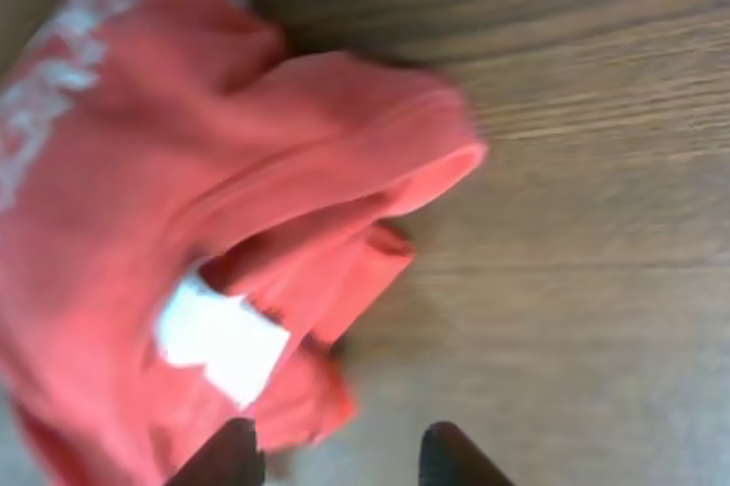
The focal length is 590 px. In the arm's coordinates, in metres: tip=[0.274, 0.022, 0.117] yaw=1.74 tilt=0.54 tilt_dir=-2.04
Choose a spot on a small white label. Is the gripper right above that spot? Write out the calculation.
Small white label: pixel (216, 335)
Where the gripper would land: (496, 296)
Gap right in the image: about -0.090 m
Gap up in the image: about -0.016 m
Image right, in the arm's axes = (cos(yaw), sin(yaw)) = (cos(1.74), sin(1.74)) = (-0.168, 0.986)
Image up, in the arm's axes = (-sin(yaw), cos(yaw)) = (-0.986, -0.168)
Move = gap right * image right + gap up * image up = -0.090 * (-0.168, 0.986) + (-0.016) * (-0.986, -0.168) = (0.031, -0.086) m
New position = tip + move = (0.274, 0.022) + (0.031, -0.086) = (0.305, -0.064) m
Distance to move = sqrt(0.031^2 + (-0.086)^2) = 0.091 m
Lined up (within 0.02 m)? 0.091 >= 0.02, so no
